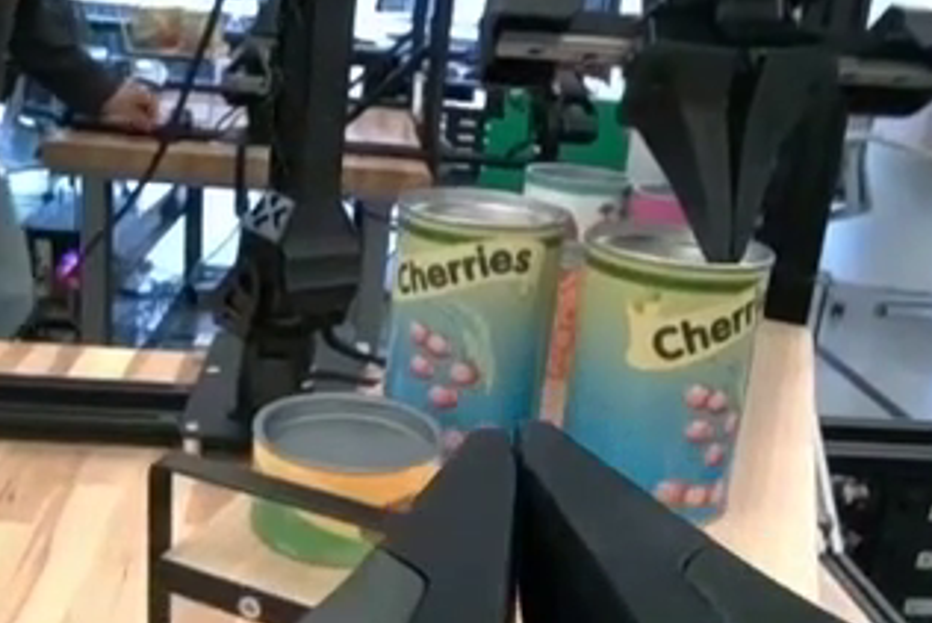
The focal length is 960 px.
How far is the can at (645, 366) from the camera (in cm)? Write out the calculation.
Physical size ≈ 6.2 cm
Opposite edges: (577, 354), (748, 385)
Size in pixels = √((748 - 577)² + (385 - 354)²) = 174 px
Depth = focal length × physical size / size in pixels = 960 × 6.2 / 174 = 34.2 cm
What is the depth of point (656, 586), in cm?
6.8
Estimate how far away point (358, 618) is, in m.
0.062
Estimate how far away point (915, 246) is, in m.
4.030
